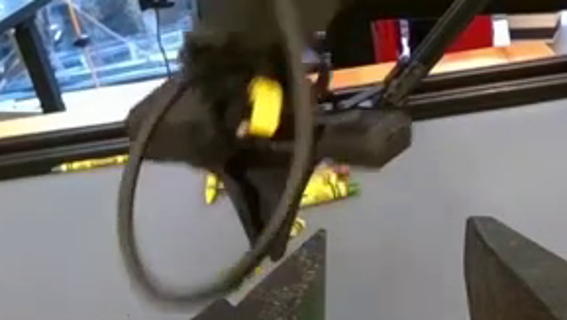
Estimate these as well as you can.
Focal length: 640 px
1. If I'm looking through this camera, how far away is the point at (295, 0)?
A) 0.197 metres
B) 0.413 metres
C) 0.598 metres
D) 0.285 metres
D)
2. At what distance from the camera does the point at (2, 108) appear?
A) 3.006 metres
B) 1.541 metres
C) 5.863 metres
A)
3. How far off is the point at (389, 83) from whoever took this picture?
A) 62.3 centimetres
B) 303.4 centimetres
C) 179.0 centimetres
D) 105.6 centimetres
A)
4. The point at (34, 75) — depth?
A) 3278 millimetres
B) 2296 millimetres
B)
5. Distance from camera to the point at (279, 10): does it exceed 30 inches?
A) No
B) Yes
A)
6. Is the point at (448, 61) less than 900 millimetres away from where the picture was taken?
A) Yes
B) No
A)
